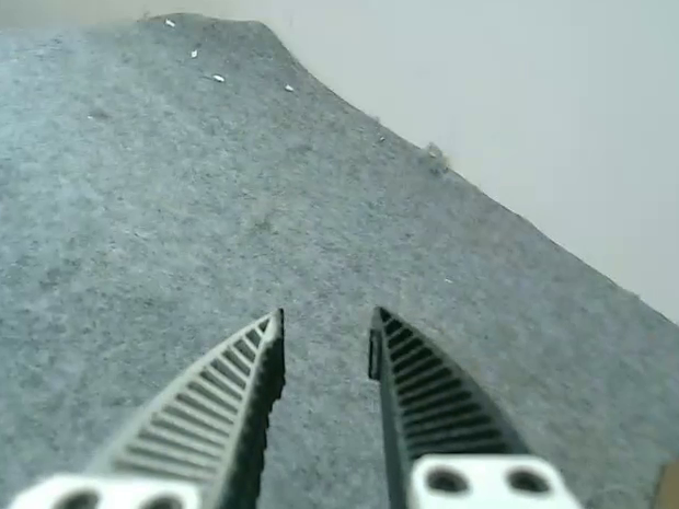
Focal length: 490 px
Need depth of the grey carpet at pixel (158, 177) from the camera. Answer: 31.7 cm.
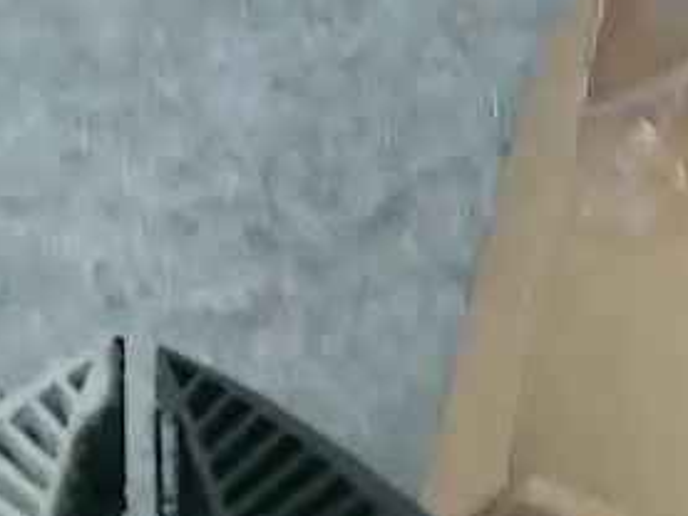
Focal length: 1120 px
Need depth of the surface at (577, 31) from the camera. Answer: 26.0 cm.
